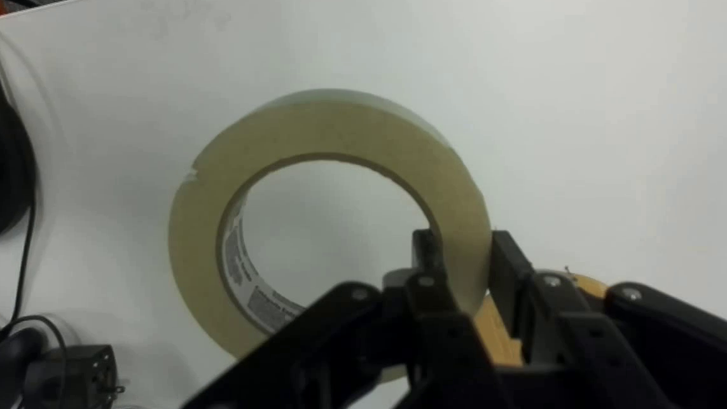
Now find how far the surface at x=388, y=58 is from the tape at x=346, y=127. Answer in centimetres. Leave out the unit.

20.8

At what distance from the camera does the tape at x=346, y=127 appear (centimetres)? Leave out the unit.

15.3

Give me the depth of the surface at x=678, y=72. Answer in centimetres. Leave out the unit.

33.8

